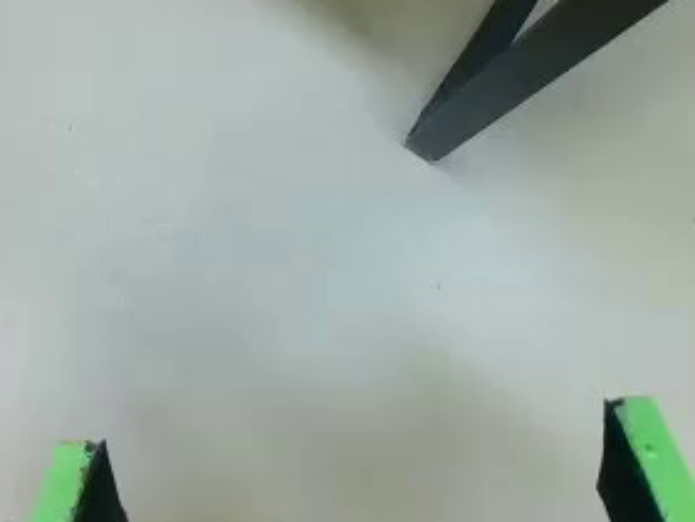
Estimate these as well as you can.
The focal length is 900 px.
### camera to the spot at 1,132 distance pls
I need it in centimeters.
23.2 centimeters, roughly.

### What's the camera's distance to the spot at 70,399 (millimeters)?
About 230 millimeters.

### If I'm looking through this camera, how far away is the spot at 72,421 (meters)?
That's 0.232 meters.

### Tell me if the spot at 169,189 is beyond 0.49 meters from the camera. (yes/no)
no

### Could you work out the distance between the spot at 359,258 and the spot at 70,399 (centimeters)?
I'd say 8.5 centimeters.

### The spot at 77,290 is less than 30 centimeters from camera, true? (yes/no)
yes

